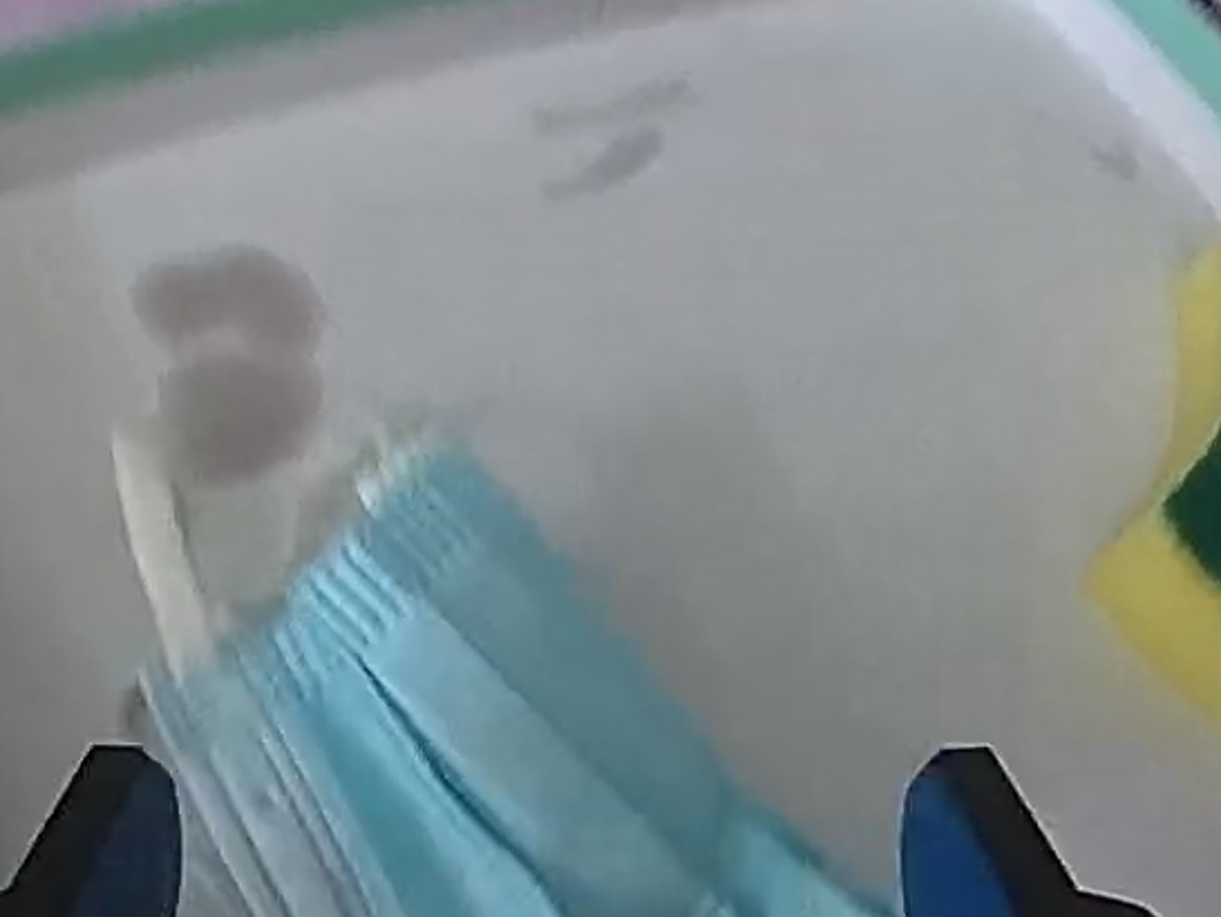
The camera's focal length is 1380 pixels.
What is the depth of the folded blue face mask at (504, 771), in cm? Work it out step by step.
Real size ≈ 5.8 cm
Opposite edges: (249, 912), (658, 686)
Size in pixels = √((658 − 249)² + (912 − 686)²) = 467 px
Distance from the camera = focal length × real size ÷ size in pixels = 1380 × 5.8 ÷ 467 = 17.1 cm
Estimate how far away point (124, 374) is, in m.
0.212
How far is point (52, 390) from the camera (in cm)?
20.8
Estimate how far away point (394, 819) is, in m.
0.163
